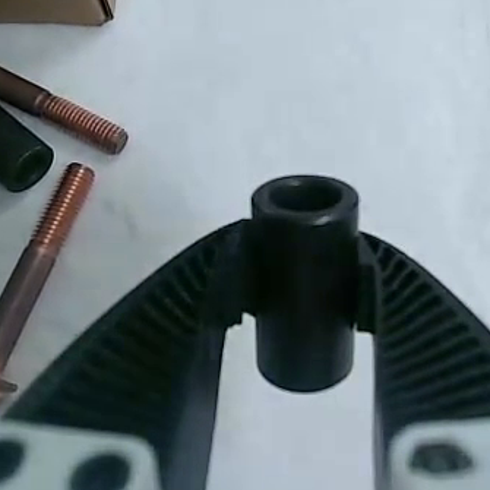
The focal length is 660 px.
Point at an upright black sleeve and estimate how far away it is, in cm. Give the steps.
Pixel: (304, 303)
Opposite edges: (307, 176), (307, 391)
Apparent size = 391 - 176 = 215 px
True size: about 4.4 cm
Distance from the camera = focal length * true size / apparent size = 660 * 4.4 / 215 = 13.5 cm
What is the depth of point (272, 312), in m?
0.13
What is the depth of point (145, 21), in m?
0.23
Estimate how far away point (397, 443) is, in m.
0.08
